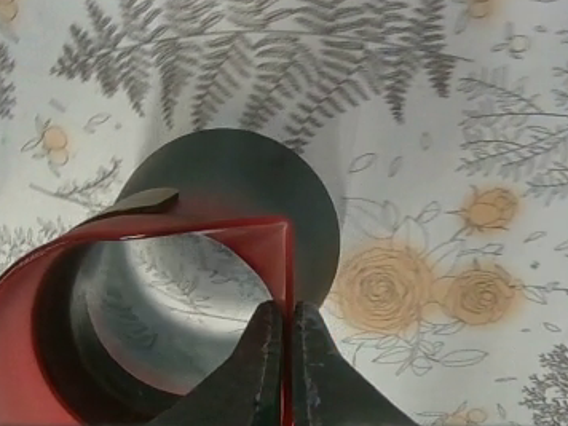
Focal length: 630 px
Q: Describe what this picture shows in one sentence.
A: A red, hollow, cup-like object is seen up close near dark gripper fingers, above a dark green-grey round item on a pale surface patterned with ferns and orange flowers.
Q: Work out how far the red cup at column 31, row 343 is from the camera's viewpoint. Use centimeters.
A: 13.4cm
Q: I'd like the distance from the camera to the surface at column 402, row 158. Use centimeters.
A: 25.0cm
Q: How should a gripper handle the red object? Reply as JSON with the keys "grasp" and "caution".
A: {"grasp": "pinch the wall near the rim, with one finger inside and one outside", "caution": "use a gentle grip and keep it steady so it does not tip or slip"}
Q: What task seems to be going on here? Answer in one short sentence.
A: The gripper seems to be picking up or placing a red cup-like object.
